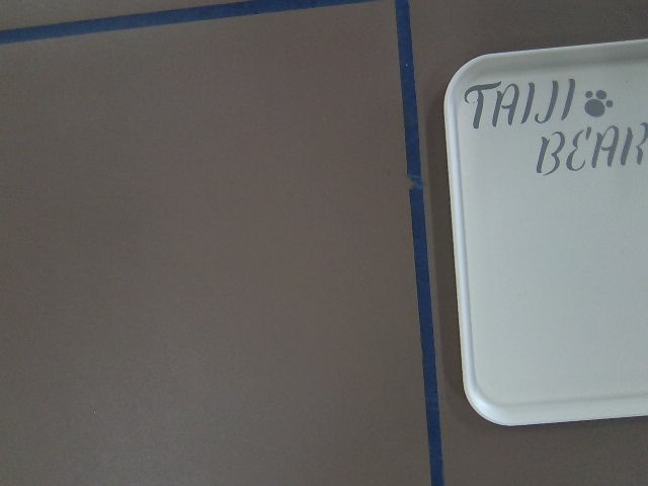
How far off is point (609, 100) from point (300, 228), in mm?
Around 238mm.
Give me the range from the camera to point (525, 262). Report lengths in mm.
I'd say 345mm.
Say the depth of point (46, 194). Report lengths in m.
About 0.359m from the camera.
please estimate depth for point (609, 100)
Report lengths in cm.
About 33.3cm.
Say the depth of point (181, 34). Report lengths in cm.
Depth: 34.4cm.
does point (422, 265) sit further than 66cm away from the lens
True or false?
false
